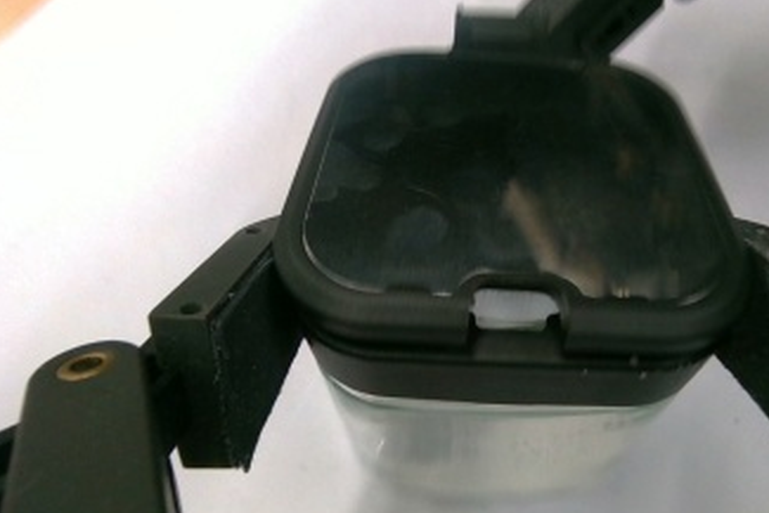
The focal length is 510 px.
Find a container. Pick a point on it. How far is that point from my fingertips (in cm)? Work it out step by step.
Where the fingertips would meet: pixel (496, 265), depth ≈ 11.2 cm
Container: pixel (505, 308), depth ≈ 7.7 cm
Forward = object depth - fingertip depth = 7.7 - 11.2 = -3.5 cm
Right of the fingertips ≈ -0.2 cm
Down from the fingertips ≈ 0.4 cm
Distance = √(forward² + right² + down²) = √((-3.5)² + (-0.2)² + 0.4²) = 3.5 cm
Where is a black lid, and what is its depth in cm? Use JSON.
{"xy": [502, 190], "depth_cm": 8.6}
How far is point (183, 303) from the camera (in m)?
0.072
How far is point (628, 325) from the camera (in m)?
0.073
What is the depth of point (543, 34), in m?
0.115
